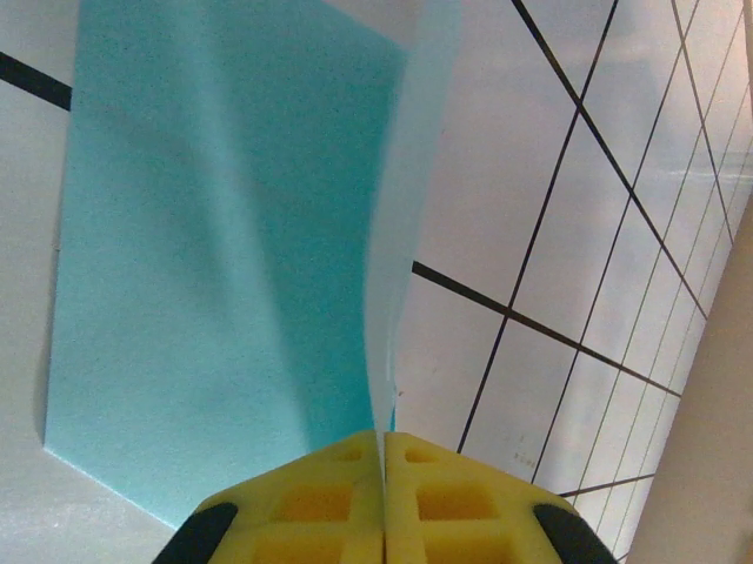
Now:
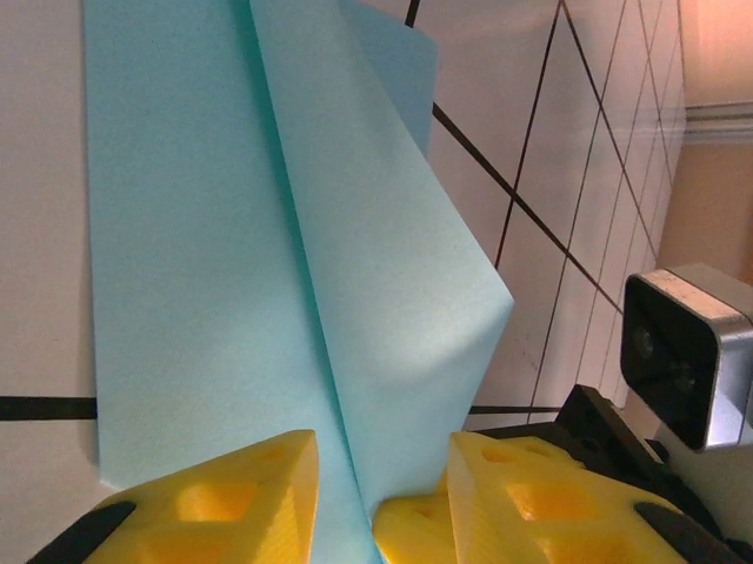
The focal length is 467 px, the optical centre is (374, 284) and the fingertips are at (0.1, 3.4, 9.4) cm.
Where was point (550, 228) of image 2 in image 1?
[556, 330]
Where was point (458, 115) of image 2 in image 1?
[441, 261]
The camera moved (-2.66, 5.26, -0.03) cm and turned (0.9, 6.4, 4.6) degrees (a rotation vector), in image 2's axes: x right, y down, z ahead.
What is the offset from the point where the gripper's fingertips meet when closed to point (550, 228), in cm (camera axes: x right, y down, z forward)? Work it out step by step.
In image 1: (556, 330)
Lens distortion: small
Corrected for the turn = (556, 330) rotated by (-0.9, -6.4, -4.6) degrees = (502, 323)
Disparity in y = 323 − 228 = 95 px
Pixels from centre = 323 − 284 = 39 px
Depth = (focal length × move down − pixels from centre × move ahead) ÷ disparity = (467 × 5.26 − 39 × (-0.03)) ÷ 95 = (2456.42 − (-1.17)) ÷ 95 = 2457.59 ÷ 95 = 25.9 cm
Right of the camera = (x − centre x) × depth ÷ focal length = (550 − 374) × 25.9 ÷ 467 = 9.8 cm
Down from the camera = (y − centre y) × depth ÷ focal length = (228 − 284) × 25.9 ÷ 467 = -3.1 cm
From the fingertips = (right, down, depth) − fingertips = (9.8, -3.1, 25.9) − (0.1, 3.4, 9.4) = (9.7, -6.5, 16.5) cm
Is that point where the fingertips would close? no
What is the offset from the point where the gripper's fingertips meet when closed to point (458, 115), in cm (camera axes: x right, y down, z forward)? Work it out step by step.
In image 1: (441, 261)
Lens distortion: small
Corrected for the turn = (441, 261) rotated by (-0.9, -6.4, -4.6) degrees = (387, 265)
Disparity in y = 265 − 115 = 150 px
Pixels from centre = 265 − 284 = -19 px
Depth = (focal length × move down − pixels from centre × move ahead) ÷ disparity = (467 × 5.26 − (-19) × (-0.03)) ÷ 150 = (2456.42 − 0.57) ÷ 150 = 2455.85 ÷ 150 = 16.4 cm
Right of the camera = (x − centre x) × depth ÷ focal length = (458 − 374) × 16.4 ÷ 467 = 2.9 cm
Down from the camera = (y − centre y) × depth ÷ focal length = (115 − 284) × 16.4 ÷ 467 = -5.9 cm
From the fingertips = (right, down, depth) − fingertips = (2.9, -5.9, 16.4) − (0.1, 3.4, 9.4) = (2.8, -9.3, 7.0) cm
Is that point where the fingertips would close? no
